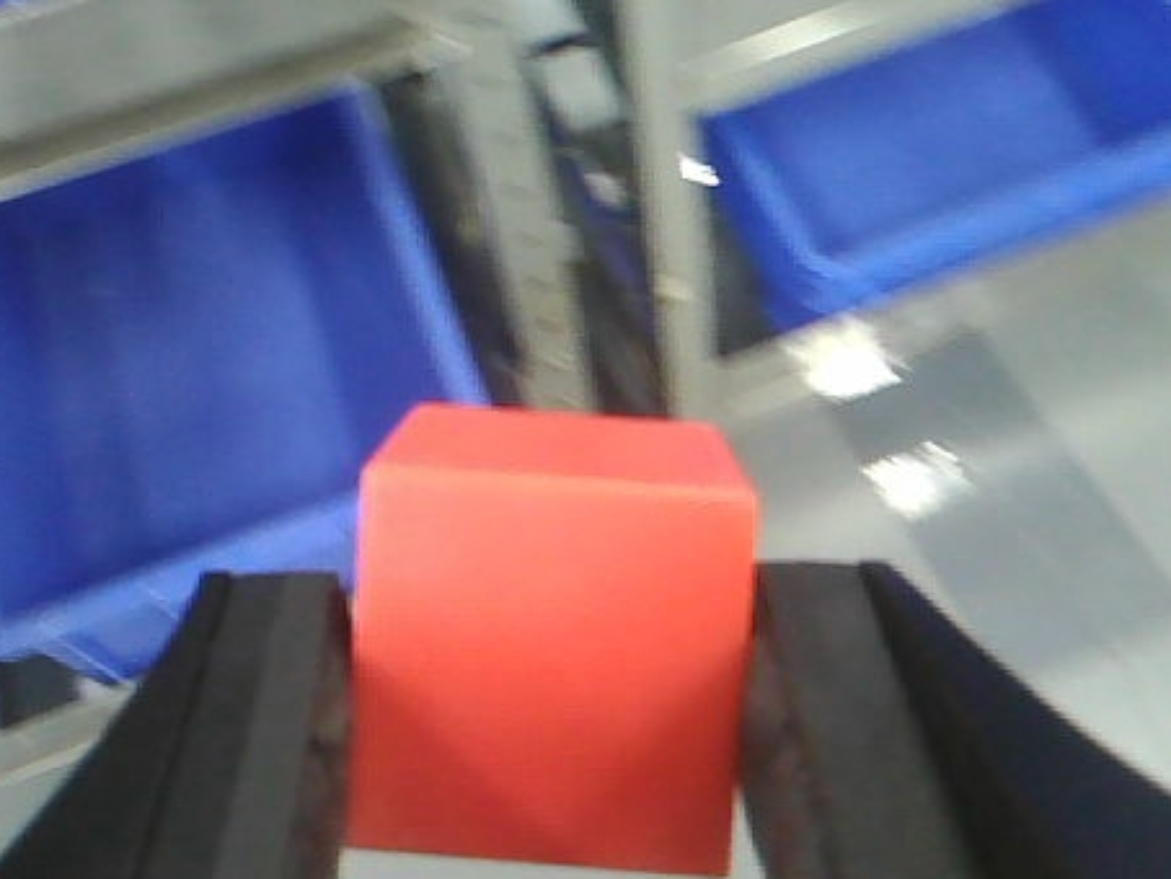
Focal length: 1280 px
the red block at column 557, row 559 grasp width (centimetres)	3.1
viewer distance to the red block at column 557, row 559 (centimetres)	10.3
